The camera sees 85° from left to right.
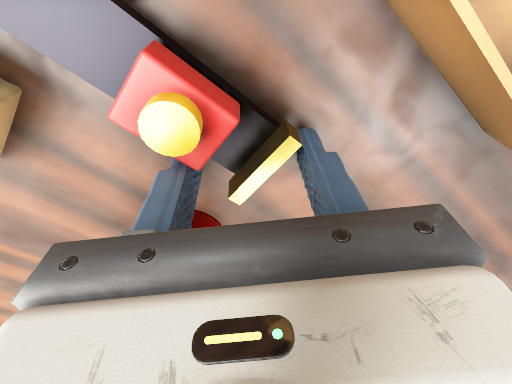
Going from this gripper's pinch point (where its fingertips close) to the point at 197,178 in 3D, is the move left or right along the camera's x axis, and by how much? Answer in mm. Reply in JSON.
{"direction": "left", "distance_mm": 26}

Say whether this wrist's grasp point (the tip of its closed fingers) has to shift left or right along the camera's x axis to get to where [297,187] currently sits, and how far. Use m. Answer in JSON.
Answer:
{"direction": "right", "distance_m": 0.032}

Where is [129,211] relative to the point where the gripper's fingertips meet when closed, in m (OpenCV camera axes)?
(-0.080, 0.037, 0.027)

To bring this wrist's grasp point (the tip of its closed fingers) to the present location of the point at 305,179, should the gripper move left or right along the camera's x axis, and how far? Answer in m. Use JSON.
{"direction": "right", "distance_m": 0.029}

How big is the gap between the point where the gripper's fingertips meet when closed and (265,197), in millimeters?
38

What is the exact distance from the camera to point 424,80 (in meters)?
0.14

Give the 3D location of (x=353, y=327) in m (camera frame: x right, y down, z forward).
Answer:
(0.018, 0.025, 0.052)

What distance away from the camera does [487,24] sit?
12.3 cm

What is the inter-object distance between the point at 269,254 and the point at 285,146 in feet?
0.24

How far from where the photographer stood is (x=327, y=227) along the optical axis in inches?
2.93

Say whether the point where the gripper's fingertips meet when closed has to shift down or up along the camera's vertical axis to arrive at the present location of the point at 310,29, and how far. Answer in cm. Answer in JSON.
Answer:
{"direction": "up", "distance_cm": 4.8}

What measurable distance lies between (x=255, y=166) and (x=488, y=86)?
0.10 metres

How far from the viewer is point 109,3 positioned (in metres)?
0.11

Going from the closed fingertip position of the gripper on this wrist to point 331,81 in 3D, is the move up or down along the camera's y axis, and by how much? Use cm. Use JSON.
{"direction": "up", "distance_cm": 3.1}

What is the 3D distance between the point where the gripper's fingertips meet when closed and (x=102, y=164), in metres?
0.09

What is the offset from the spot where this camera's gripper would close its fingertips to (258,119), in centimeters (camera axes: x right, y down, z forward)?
(0.6, -1.2, -2.2)

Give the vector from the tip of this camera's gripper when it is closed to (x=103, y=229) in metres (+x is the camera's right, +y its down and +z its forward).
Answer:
(-0.103, 0.050, 0.037)

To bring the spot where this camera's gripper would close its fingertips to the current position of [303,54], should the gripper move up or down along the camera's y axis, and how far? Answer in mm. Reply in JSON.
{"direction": "up", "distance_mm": 40}

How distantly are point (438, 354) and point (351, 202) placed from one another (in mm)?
58

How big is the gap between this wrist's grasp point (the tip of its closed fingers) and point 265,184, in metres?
0.03
